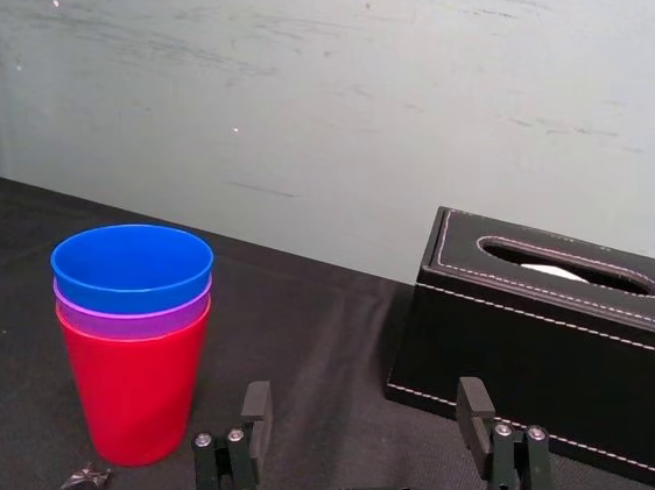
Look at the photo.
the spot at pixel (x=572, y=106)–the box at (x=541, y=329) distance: 48.8 centimetres
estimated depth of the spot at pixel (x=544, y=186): 65.7 centimetres
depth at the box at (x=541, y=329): 24.1 centimetres
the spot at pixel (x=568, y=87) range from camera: 60.6 centimetres
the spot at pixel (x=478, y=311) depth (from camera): 24.8 centimetres
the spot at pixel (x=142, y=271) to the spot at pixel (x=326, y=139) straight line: 52.0 centimetres
